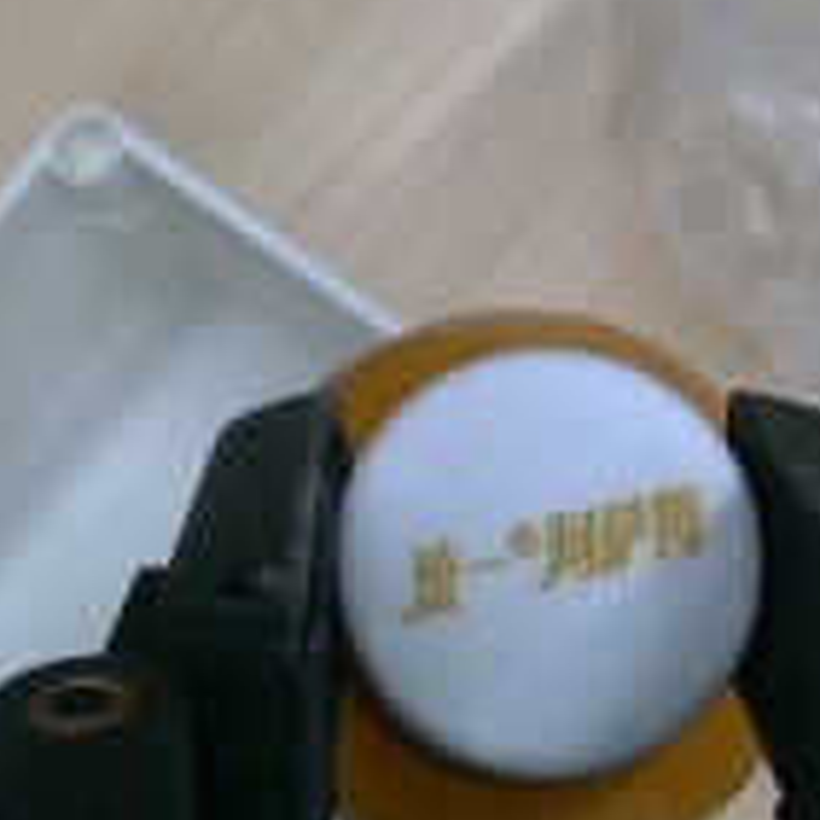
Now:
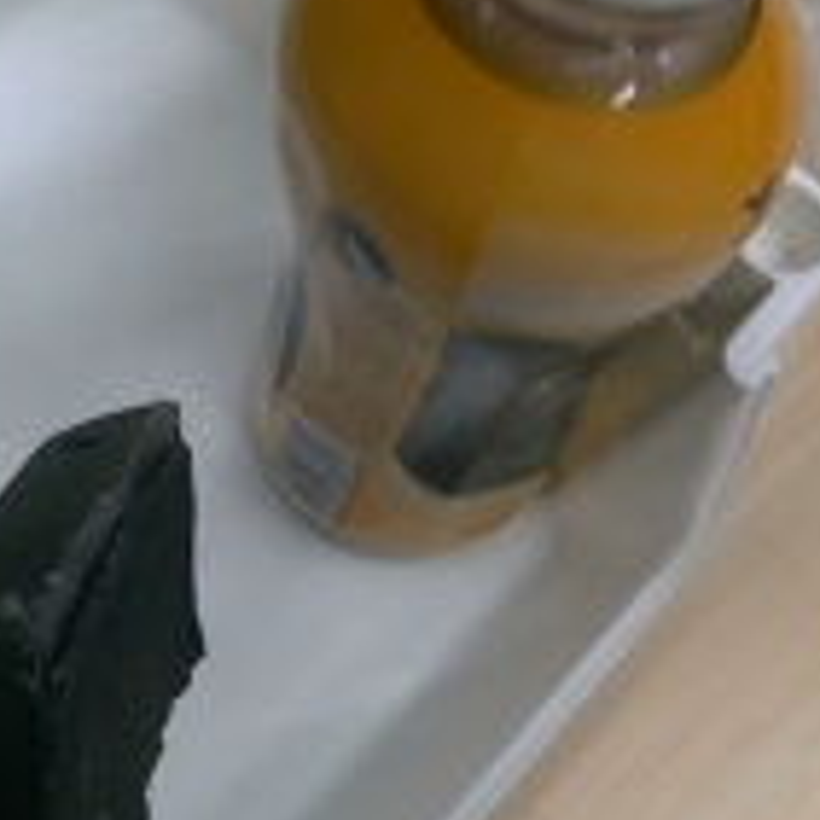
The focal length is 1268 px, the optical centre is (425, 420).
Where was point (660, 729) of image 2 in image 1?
out of view
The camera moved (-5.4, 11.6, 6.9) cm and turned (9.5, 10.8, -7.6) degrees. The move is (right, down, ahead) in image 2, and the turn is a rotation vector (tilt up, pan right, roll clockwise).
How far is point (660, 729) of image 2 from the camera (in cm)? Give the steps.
Same point in image 1: out of view, so can't triangulate
Estimated depth ≈ 24.5 cm
